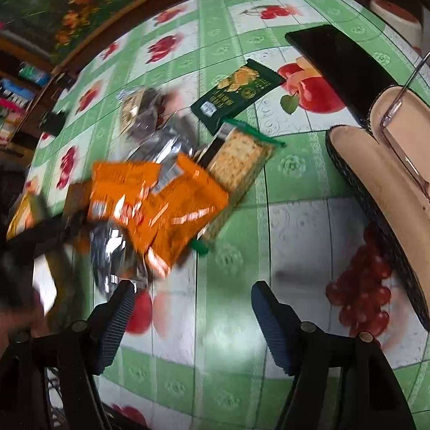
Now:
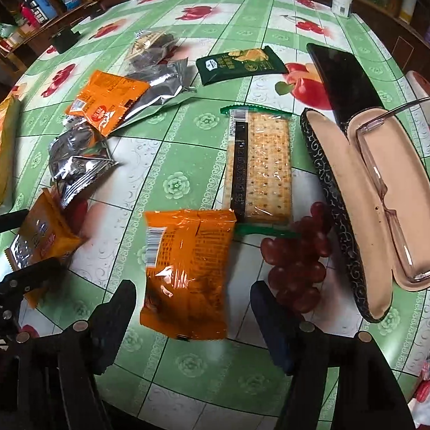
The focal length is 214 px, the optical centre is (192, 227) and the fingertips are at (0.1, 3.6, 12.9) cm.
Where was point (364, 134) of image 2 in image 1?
[387, 124]
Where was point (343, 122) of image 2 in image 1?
[363, 118]
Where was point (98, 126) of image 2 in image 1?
[132, 226]
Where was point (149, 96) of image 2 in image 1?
[165, 172]
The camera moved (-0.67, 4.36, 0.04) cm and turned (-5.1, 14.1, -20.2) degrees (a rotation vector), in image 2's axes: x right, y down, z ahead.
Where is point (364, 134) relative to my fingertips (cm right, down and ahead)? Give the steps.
Same point in image 1: (387, 124)
Lens distortion: too large to triangulate
Depth by eye ≈ 12.0 cm
Right of the camera ≈ 14.1 cm
Down from the camera ≈ -7.6 cm
Offset = (right, down, depth) - fingertips = (14.1, -7.6, 12.0) - (0.1, 3.6, 12.9) = (14.0, -11.2, -0.9) cm
Between the fingers? no
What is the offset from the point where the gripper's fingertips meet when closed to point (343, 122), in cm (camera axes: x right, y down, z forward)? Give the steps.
Same point in image 1: (363, 118)
Lens distortion: too large to triangulate
Depth by eye ≈ 14.1 cm
Right of the camera ≈ 13.8 cm
Down from the camera ≈ -9.5 cm
Offset = (right, down, depth) - fingertips = (13.8, -9.5, 14.1) - (0.1, 3.6, 12.9) = (13.7, -13.1, 1.2) cm
Between the fingers? no
